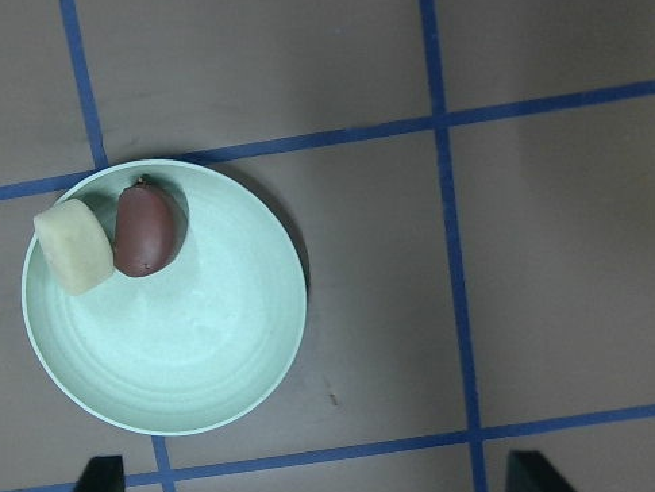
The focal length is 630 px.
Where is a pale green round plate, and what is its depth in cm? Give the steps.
Position in the image: (170, 353)
Edge pixels: (22, 297), (305, 297)
Size in pixels = 305 − 22 = 283 px
Actual size ≈ 20.1 cm
Distance = focal length × actual size / size in pixels = 630 × 20.1 / 283 = 44.7 cm
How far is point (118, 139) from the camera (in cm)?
44.9
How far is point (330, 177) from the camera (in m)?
0.450
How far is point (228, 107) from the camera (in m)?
0.443
